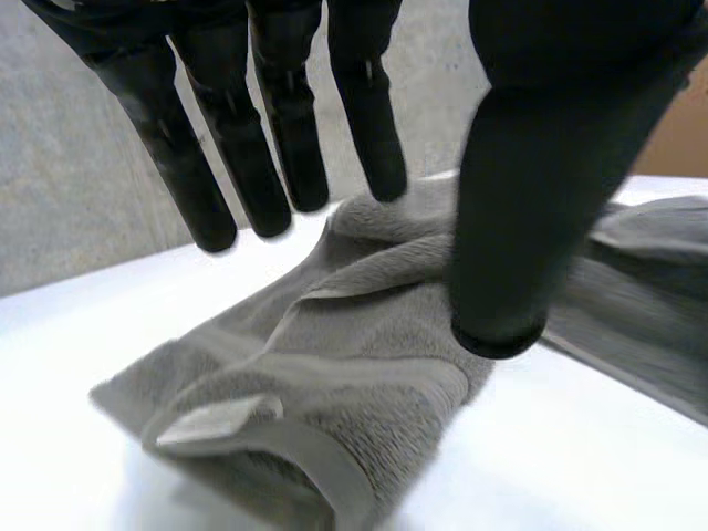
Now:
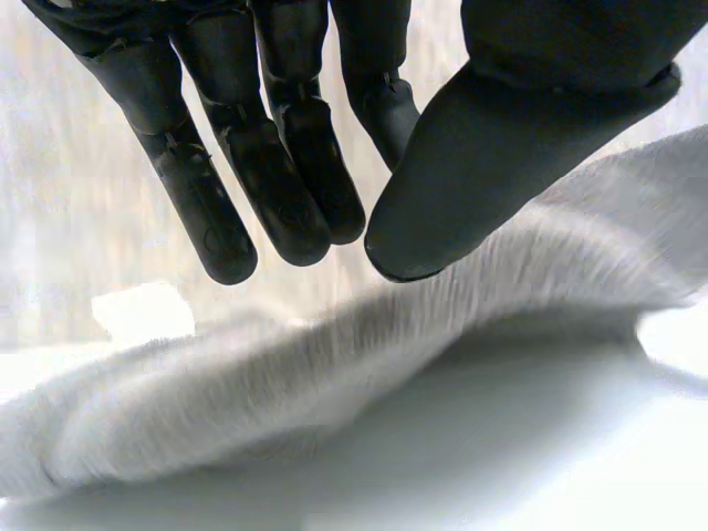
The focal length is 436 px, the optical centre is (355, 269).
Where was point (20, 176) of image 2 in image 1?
out of view
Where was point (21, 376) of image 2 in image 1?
out of view
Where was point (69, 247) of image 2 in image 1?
out of view
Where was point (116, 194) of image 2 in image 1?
out of view
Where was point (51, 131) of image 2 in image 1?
out of view
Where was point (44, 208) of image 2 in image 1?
out of view
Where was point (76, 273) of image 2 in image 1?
out of view
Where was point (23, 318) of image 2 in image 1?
out of view
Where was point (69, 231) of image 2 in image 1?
out of view
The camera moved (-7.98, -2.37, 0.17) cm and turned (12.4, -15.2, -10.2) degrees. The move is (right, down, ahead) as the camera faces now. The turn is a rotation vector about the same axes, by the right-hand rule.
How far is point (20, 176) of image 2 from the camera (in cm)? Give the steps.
In image 1: out of view, so can't triangulate
Depth ~ 56.8 cm
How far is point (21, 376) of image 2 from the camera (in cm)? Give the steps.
In image 1: out of view, so can't triangulate
Depth ~ 58.8 cm
